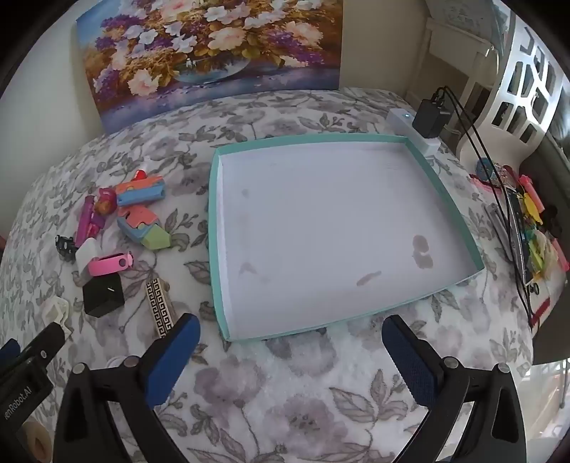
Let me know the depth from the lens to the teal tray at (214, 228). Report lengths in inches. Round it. approx. 8 inches
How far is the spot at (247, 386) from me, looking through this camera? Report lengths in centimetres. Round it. approx. 16 centimetres
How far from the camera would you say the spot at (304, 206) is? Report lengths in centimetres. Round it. approx. 24 centimetres
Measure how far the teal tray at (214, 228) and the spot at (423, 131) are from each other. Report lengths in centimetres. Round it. approx. 36 centimetres
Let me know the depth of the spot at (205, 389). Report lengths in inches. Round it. approx. 6 inches
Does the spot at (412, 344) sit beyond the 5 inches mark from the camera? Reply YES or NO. NO
